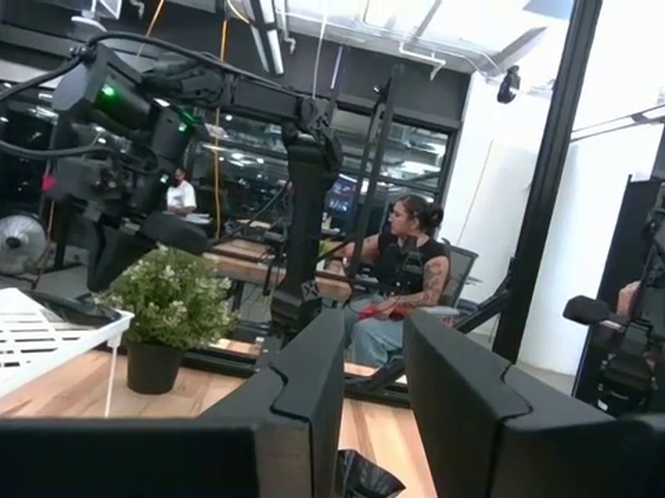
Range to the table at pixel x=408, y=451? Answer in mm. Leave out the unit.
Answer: 620
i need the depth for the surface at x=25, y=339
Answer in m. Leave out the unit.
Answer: 0.370
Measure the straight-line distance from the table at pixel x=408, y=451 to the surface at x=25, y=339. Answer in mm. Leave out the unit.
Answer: 485
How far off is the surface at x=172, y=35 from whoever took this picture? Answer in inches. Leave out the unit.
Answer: 157.3
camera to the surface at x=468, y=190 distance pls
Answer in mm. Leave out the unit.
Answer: 4062
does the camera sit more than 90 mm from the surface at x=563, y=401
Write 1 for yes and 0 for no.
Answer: 0
